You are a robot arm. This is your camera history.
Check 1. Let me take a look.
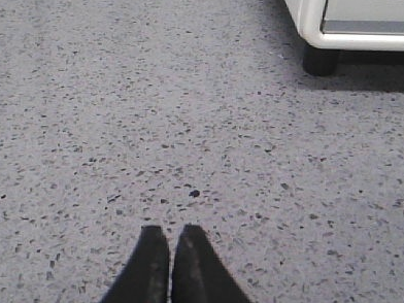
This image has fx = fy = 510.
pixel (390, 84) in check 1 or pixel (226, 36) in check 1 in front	Pixel (390, 84) in check 1
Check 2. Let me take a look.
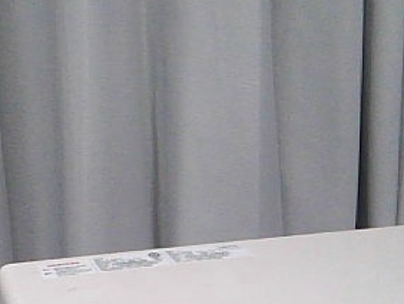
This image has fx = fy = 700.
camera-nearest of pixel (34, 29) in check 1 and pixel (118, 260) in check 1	Pixel (118, 260) in check 1
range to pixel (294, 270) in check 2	47.7cm
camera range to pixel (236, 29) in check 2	66.8cm
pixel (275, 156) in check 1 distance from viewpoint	22.1cm
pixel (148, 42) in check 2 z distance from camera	66.7cm
